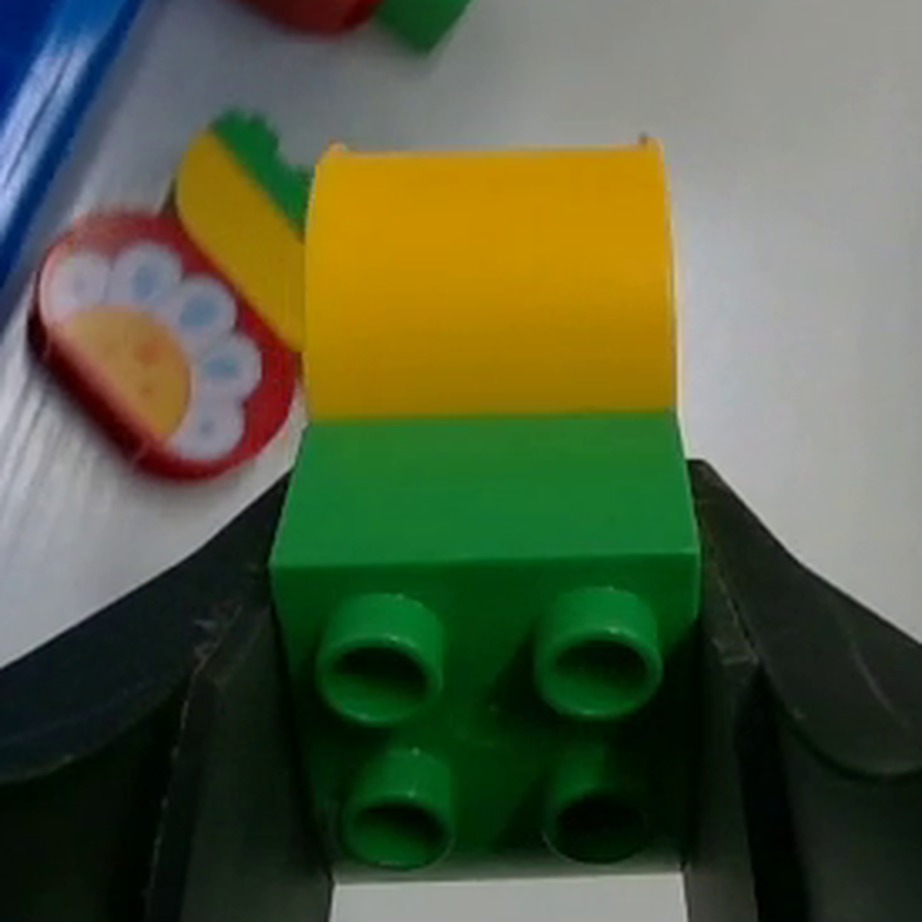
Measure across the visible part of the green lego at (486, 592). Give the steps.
Actual span ≈ 3.9 cm
Edge pixels: (486, 420), (486, 870)
Apparent span = 870 − 420 = 450 px
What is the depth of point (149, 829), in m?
0.072
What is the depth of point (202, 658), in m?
0.088
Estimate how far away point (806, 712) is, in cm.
7.6
